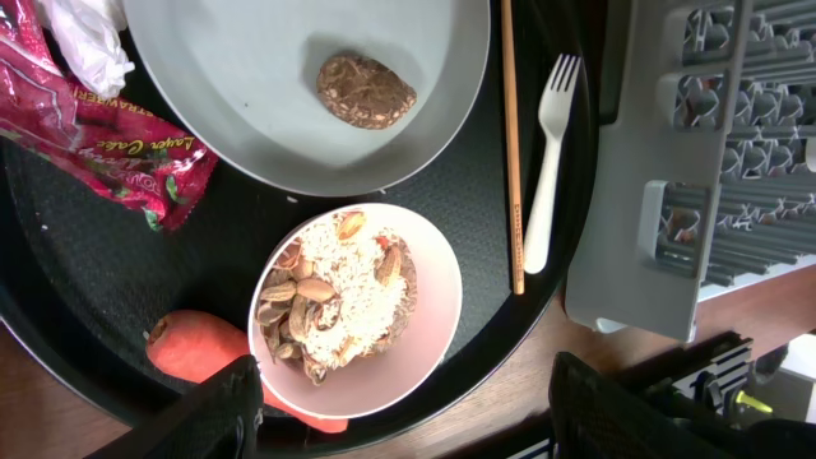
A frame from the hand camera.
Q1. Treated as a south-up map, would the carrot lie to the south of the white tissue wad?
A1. No

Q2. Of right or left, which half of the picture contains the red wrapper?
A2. Left

